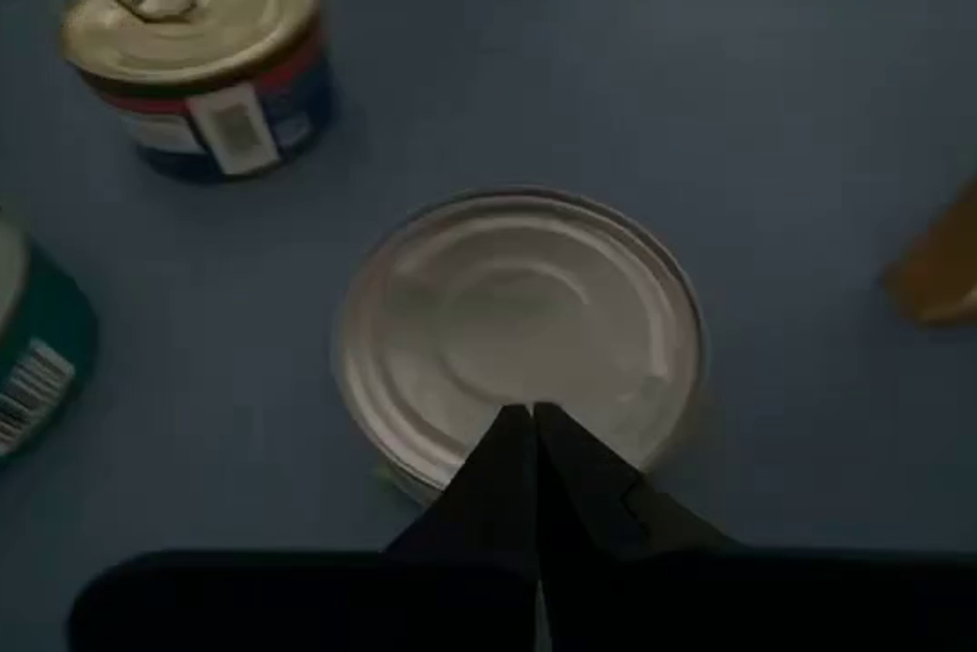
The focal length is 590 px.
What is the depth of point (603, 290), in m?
0.14
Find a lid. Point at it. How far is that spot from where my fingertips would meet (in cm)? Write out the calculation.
Where the fingertips would meet: at (526, 430), depth ~ 10.9 cm
Lid: at (520, 305), depth ~ 13.6 cm
Forward = object depth - fingertip depth = 13.6 - 10.9 = 2.7 cm
Right of the fingertips ~ 0.1 cm
Down from the fingertips ~ -2.4 cm
Straight-line distance = sqrt(forward**2 + right**2 + down**2) = sqrt(2.7**2 + 0.1**2 + (-2.4)**2) = 3.6 cm
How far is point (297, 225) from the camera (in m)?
0.20
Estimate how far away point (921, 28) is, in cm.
24.6
